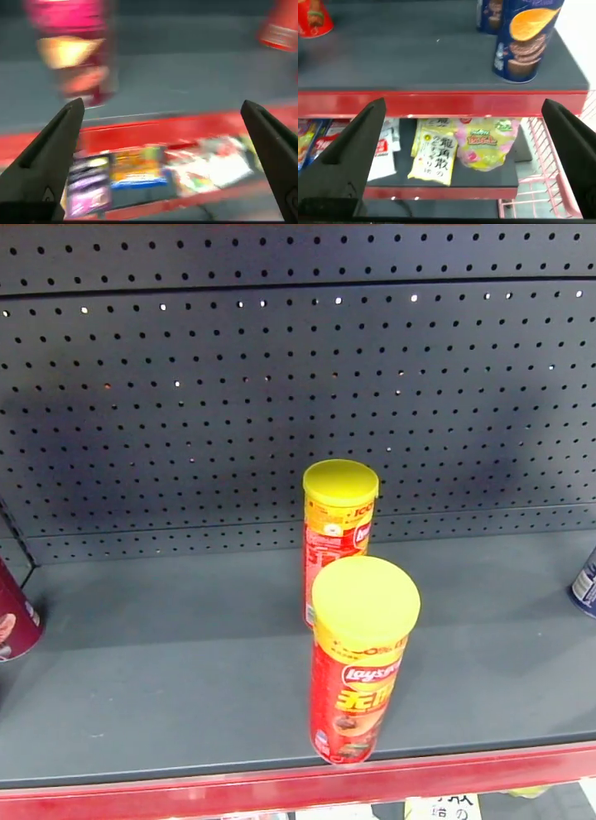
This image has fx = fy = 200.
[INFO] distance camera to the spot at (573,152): 9.5 centimetres
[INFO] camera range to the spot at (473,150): 59.6 centimetres
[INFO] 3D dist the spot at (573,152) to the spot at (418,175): 58.0 centimetres
